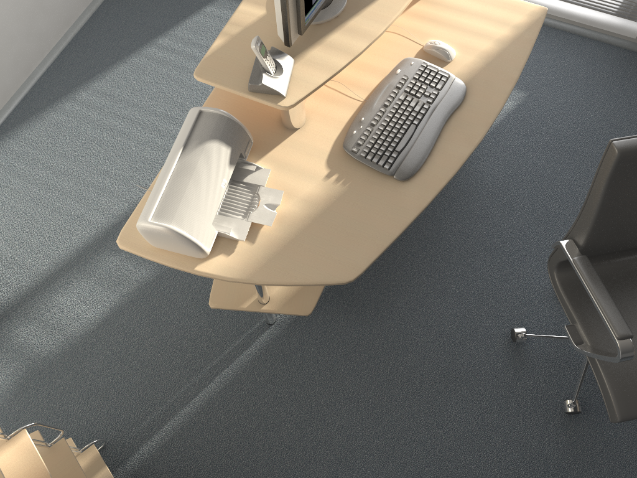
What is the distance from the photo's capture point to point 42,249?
2466 mm

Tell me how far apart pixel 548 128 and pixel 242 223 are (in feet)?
5.83

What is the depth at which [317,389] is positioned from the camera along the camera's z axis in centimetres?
219

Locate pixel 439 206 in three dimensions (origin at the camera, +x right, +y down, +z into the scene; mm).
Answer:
(554, -150, 2528)

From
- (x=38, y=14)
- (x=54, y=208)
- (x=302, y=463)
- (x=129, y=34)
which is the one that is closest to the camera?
(x=302, y=463)

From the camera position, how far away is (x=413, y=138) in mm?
1786

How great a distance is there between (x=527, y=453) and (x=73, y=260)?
203 centimetres

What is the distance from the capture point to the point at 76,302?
2.36 metres

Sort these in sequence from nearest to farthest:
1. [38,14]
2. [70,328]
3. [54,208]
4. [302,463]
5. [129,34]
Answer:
[302,463], [70,328], [54,208], [38,14], [129,34]

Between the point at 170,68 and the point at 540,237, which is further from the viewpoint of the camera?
the point at 170,68

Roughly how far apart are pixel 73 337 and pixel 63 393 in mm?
225

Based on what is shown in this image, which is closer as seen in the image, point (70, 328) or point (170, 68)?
point (70, 328)

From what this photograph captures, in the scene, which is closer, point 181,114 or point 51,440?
point 51,440

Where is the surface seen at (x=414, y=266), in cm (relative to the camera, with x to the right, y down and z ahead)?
(42, 12, 240)

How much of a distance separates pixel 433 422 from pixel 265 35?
154cm

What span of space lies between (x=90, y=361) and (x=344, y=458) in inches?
43.0

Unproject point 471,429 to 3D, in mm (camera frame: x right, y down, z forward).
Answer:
(587, 730, 2113)

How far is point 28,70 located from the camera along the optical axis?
112 inches

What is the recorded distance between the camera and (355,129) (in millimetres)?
1799

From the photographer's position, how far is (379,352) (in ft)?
7.37

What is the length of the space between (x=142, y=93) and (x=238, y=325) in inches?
53.3

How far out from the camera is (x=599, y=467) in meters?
2.05

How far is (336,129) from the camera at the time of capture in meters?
1.83
